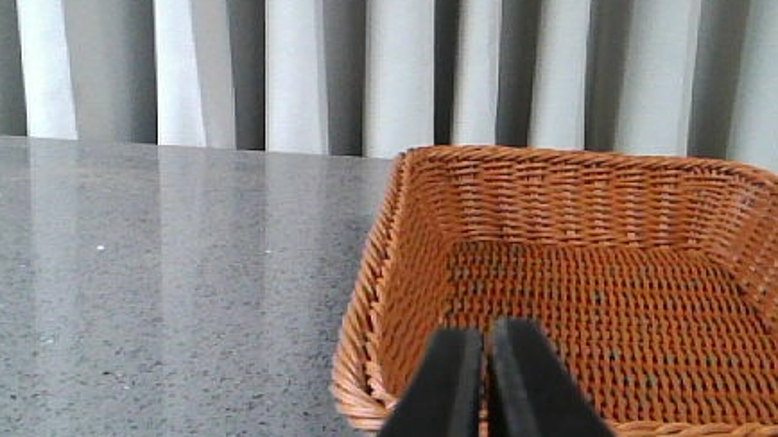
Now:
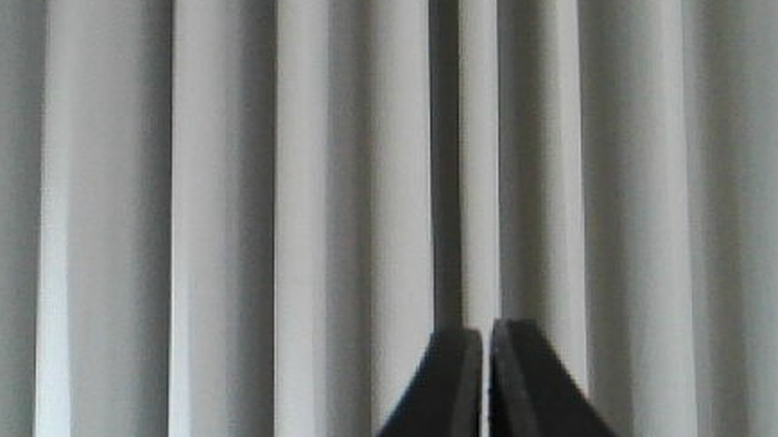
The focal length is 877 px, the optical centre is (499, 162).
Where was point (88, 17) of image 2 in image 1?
out of view
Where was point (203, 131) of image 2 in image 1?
out of view
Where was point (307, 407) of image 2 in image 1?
out of view
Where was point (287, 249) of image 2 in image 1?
out of view
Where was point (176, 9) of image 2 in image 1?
out of view
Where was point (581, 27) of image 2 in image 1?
out of view
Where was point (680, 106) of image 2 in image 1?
out of view
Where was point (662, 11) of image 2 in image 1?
out of view
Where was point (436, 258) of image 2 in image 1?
out of view
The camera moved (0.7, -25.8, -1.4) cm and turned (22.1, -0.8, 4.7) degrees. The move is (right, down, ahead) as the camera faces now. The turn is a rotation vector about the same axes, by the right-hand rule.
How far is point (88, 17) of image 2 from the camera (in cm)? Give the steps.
Same point in image 1: out of view, so can't triangulate
Depth ~ 80.7 cm
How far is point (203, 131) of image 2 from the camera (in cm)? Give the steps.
Same point in image 1: out of view, so can't triangulate
Depth ~ 79.9 cm
